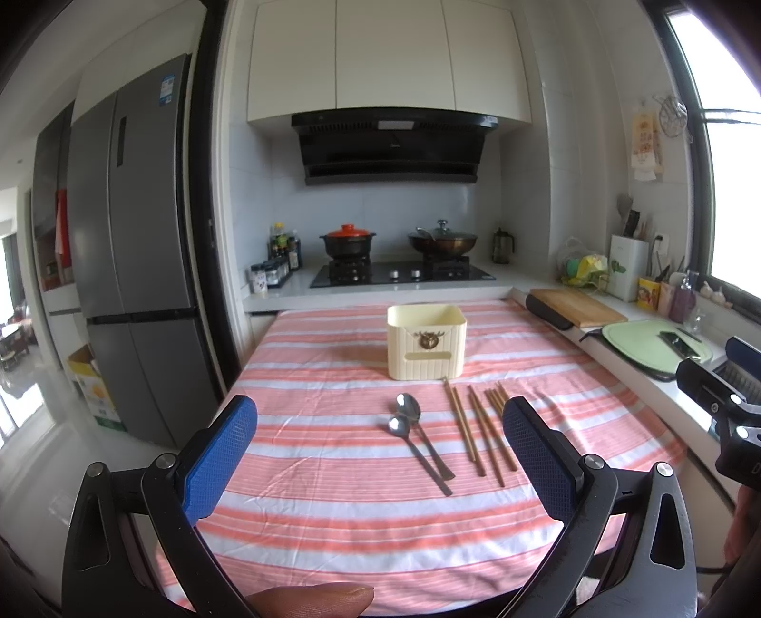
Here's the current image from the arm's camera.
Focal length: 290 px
the cream utensil box at (426,335) width (real): 16cm.
farther item, the round steel spoon at (408,406) vs the fridge: The fridge.
